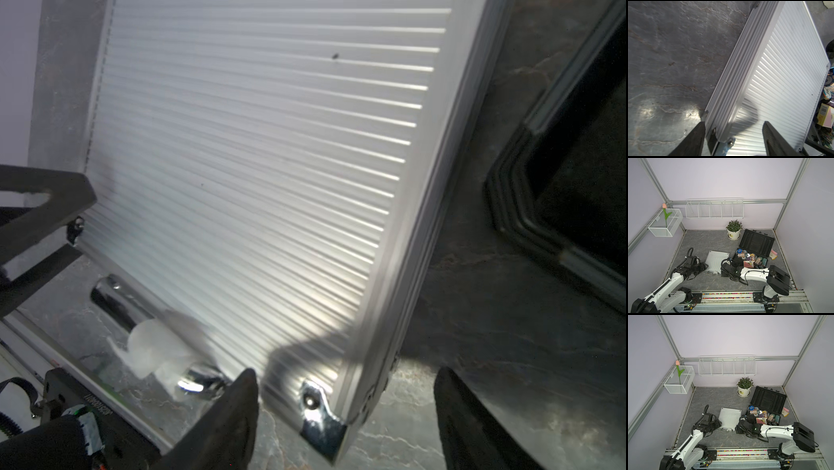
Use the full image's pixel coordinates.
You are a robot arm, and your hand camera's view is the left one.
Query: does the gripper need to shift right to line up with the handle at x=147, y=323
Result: No.
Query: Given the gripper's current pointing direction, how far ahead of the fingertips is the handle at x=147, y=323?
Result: About 2.5 centimetres.
